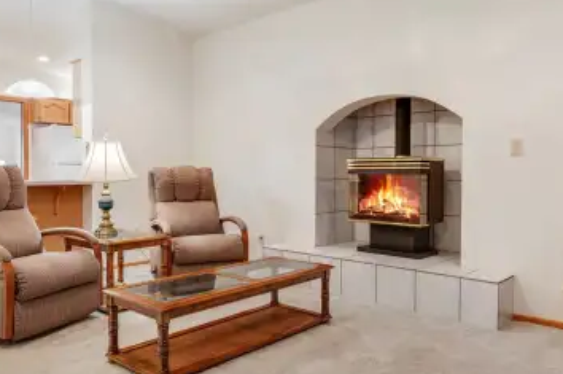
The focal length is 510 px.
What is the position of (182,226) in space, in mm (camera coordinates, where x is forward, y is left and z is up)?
(4283, 844, -339)

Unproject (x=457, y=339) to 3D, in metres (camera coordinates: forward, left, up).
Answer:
(2.89, -1.00, -0.87)

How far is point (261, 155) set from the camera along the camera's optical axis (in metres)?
5.00

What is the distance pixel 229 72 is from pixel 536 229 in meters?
3.31

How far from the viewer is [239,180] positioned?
522cm

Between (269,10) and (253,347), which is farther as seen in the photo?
(269,10)

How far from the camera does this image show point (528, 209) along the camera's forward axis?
3.32 meters

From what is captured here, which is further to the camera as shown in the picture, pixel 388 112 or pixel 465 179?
pixel 388 112

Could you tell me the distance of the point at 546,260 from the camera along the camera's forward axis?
127 inches

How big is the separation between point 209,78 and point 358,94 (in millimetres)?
1956

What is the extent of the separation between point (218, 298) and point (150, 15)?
3572 mm

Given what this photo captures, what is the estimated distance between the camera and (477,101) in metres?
3.55

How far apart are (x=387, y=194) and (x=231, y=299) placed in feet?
6.84

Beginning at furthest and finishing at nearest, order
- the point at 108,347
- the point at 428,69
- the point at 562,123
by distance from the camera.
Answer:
the point at 428,69
the point at 562,123
the point at 108,347

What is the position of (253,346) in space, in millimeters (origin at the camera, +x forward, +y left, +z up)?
(2642, 147, -836)

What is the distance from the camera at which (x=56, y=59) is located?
23.1 feet

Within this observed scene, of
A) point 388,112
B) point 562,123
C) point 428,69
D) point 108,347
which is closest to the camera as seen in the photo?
point 108,347

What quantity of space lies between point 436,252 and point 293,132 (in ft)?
5.42

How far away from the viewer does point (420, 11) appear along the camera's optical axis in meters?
3.84

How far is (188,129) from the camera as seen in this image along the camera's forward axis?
559 cm

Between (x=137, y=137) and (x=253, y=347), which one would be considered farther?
(x=137, y=137)

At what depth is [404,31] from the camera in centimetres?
393

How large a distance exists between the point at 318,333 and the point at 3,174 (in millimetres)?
2238
